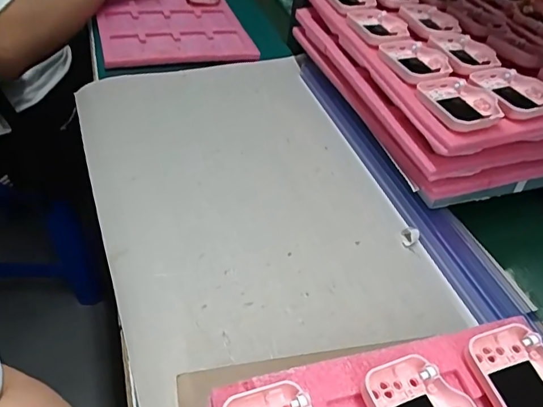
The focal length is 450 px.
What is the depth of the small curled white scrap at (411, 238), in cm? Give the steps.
Opposite edges: (409, 226), (409, 247)
True size ≈ 2.1 cm
Size in the image = 247 - 226 = 21 px
Depth = focal length · true size / size in the image = 450 · 2.1 / 21 = 45.0 cm
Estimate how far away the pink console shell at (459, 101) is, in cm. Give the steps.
Opposite edges: (418, 83), (497, 122)
True size ≈ 8.7 cm
Size in the image = √((497 - 418)² + (122 - 83)²) = 88 px
Depth = focal length · true size / size in the image = 450 · 8.7 / 88 = 44.5 cm
